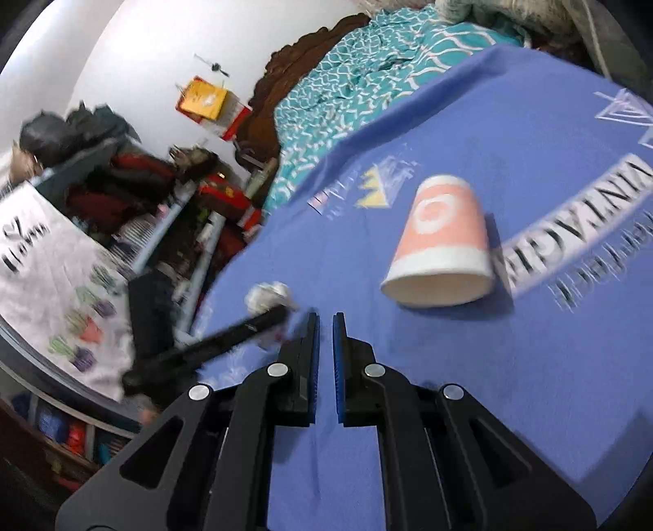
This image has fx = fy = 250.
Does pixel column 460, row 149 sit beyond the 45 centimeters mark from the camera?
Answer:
no
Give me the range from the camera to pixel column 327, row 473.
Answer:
about 14.6 centimeters
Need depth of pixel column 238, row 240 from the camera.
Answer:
about 209.1 centimeters
